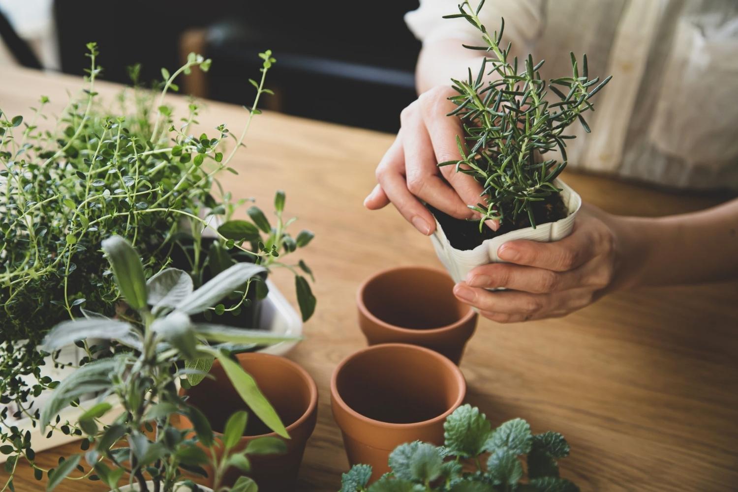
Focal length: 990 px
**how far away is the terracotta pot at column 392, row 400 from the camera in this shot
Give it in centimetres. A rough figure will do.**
The depth is 65 centimetres.

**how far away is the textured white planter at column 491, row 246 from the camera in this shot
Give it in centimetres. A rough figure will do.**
The depth is 63 centimetres.

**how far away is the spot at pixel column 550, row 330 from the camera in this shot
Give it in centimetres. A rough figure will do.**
The depth is 77 centimetres.

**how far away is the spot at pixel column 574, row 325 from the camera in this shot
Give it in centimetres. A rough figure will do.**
The depth is 78 centimetres.

